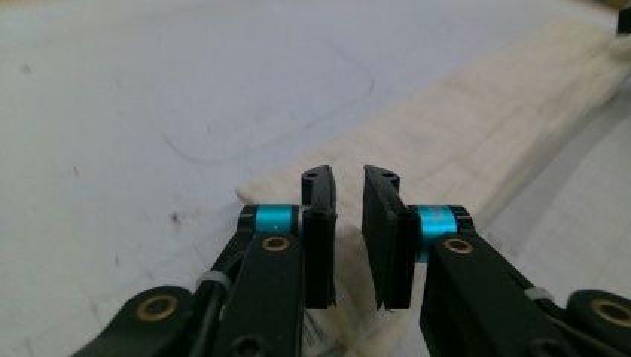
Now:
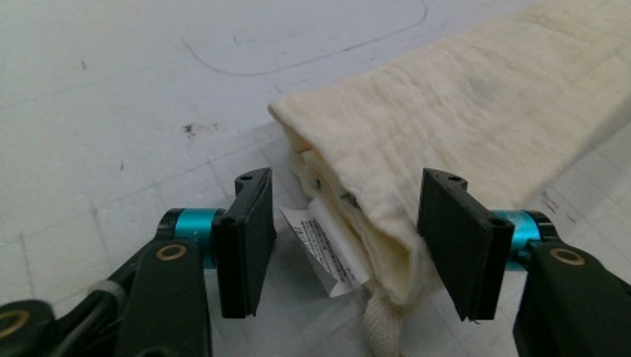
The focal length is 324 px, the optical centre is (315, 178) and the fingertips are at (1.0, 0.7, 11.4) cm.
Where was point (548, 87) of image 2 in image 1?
[469, 139]
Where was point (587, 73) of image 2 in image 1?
[497, 128]
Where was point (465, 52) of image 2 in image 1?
[400, 117]
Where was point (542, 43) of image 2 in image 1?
[461, 106]
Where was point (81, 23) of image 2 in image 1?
[71, 132]
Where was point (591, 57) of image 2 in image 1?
[500, 115]
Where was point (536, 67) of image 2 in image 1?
[458, 124]
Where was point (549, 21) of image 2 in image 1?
[465, 89]
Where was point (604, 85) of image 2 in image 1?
[512, 137]
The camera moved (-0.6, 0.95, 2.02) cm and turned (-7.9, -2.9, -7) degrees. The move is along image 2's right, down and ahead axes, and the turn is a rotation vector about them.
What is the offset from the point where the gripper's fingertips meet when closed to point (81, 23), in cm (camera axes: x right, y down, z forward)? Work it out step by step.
Match in image 1: (71, 132)
Lens distortion: small
Without the rotation = (71, 132) rotated by (7.9, 2.9, 7) degrees = (98, 59)
Disparity in y = 59 - 23 = 36 px
Pixels from centre = 59 - 178 = -119 px
Depth = (focal length × move down - pixels from centre × move ahead) / disparity = (324 × 0.95 - (-119) × 2.02) / 36 = (307.8 - (-240.38)) / 36 = 548.18 / 36 = 15.2 cm
Right of the camera ≈ -11.1 cm
Down from the camera ≈ -7.4 cm
Offset = (right, down, depth) - fingertips = (-11.1, -7.4, 15.2) - (1.0, 0.7, 11.4) = (-12.1, -8.1, 3.8) cm
Between the fingers? no
